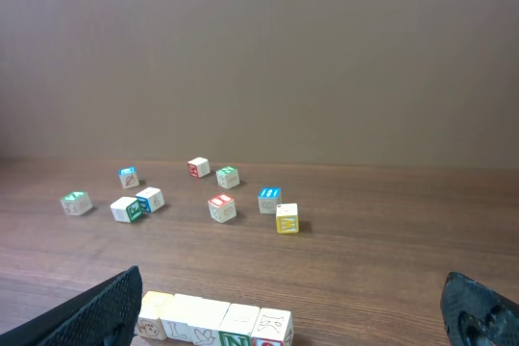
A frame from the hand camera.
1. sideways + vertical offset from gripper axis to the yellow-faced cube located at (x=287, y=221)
Left 0.3 inches, down 6.6 inches
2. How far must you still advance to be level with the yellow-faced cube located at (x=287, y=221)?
Around 11.4 inches
